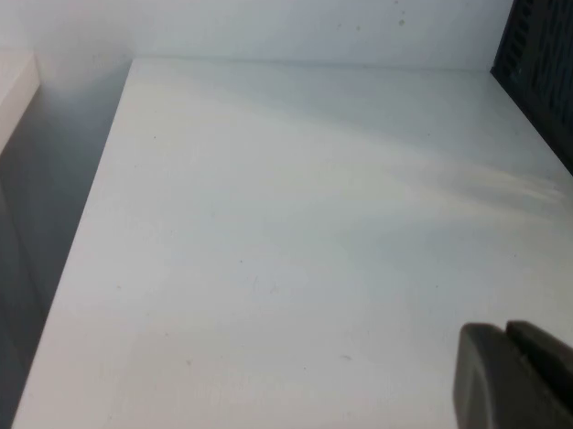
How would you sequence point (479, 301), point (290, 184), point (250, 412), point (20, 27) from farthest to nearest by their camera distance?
point (20, 27) → point (290, 184) → point (479, 301) → point (250, 412)

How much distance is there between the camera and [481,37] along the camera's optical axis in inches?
23.12

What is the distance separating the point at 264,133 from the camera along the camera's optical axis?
18.52 inches

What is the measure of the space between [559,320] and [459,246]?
0.251ft

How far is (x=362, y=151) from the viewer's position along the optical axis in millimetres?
464

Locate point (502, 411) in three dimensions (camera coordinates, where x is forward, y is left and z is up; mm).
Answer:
(78, -30, -28)

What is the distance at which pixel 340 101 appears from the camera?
1.743ft

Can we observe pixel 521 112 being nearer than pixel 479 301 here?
No

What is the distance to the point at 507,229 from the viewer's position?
397mm

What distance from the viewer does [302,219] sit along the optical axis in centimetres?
38.3

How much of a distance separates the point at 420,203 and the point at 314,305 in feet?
0.46

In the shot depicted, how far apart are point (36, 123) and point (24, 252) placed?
18.4 cm

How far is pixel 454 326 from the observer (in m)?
0.32

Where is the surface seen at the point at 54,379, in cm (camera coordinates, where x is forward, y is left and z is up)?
(26.6, 11.1, -7.9)

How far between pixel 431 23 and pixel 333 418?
44.1 cm

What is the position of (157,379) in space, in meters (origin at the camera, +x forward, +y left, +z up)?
(0.272, 0.063, -0.081)

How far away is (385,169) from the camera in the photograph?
1.458ft

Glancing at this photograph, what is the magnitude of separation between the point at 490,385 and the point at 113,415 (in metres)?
0.21

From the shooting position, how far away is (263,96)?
52.2 centimetres

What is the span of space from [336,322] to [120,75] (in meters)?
0.38

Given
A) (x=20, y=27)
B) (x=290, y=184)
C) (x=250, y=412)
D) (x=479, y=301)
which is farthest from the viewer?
(x=20, y=27)

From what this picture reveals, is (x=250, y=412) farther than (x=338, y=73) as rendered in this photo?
No
